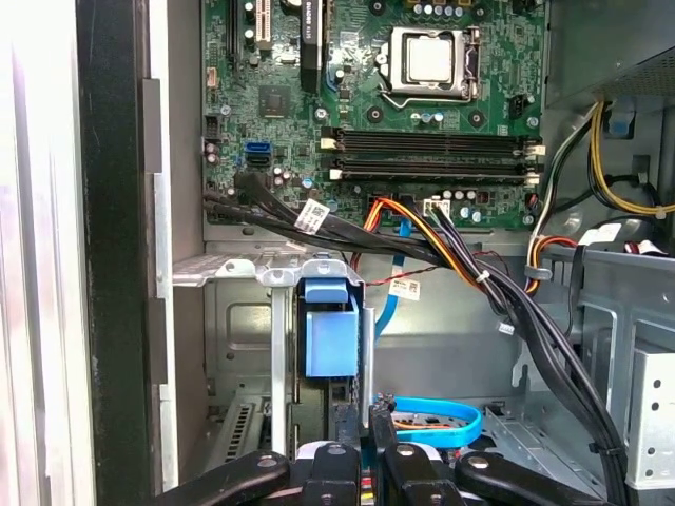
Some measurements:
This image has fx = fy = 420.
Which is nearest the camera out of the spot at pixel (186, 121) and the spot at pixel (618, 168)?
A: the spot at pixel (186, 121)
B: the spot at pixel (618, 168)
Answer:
A
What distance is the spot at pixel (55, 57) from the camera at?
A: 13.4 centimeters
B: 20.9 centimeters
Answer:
A
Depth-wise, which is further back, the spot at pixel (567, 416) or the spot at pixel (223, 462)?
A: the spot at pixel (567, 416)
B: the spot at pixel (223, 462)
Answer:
A
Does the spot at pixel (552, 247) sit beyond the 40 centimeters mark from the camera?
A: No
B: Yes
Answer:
A
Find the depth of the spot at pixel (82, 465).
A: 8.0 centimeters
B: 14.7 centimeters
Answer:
B
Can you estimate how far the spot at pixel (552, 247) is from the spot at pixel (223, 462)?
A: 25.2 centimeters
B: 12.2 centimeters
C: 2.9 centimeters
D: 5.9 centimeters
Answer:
A
